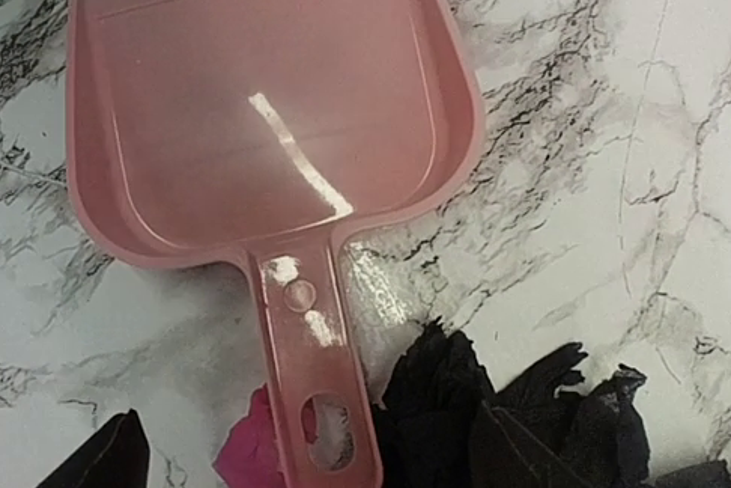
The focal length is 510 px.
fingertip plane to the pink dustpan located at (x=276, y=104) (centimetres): 11.9
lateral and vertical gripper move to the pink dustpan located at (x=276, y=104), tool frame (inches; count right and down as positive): [-0.5, -1.3]
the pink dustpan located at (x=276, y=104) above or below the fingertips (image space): above
